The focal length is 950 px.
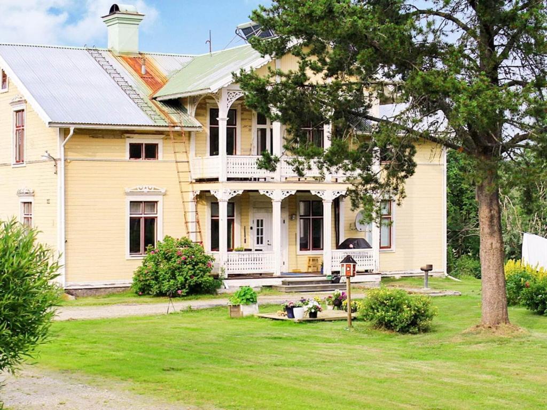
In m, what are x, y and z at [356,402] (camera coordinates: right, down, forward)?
(1.18, 2.82, 13.52)

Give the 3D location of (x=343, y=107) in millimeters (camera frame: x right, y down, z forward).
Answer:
(1457, -2048, 19844)

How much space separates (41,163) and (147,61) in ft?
23.5

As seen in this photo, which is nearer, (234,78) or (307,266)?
(234,78)

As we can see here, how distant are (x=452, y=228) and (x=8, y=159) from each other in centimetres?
2181

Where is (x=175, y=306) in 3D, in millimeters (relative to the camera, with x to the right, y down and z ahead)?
(-2740, 2845, 26547)

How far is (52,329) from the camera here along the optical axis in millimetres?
21531

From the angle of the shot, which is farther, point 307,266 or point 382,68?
point 307,266

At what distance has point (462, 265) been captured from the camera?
4088 cm

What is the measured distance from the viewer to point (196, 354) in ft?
58.1

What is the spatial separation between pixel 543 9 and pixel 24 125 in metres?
18.9

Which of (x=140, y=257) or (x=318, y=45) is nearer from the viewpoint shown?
(x=318, y=45)

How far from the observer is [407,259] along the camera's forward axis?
116 feet

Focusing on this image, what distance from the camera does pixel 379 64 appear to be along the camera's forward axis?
1909 cm

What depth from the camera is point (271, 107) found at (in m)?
20.4

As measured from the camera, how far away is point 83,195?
2941 centimetres

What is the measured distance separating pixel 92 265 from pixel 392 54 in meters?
14.4

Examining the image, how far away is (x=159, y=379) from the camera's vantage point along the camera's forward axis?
15055 mm

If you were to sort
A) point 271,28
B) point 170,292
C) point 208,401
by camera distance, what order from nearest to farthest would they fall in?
point 208,401
point 271,28
point 170,292

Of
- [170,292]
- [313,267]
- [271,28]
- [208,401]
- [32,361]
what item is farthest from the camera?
[313,267]

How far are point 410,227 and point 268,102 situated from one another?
16.6 m

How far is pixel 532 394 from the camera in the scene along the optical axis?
47.3 ft

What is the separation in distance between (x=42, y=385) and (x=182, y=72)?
2158 centimetres
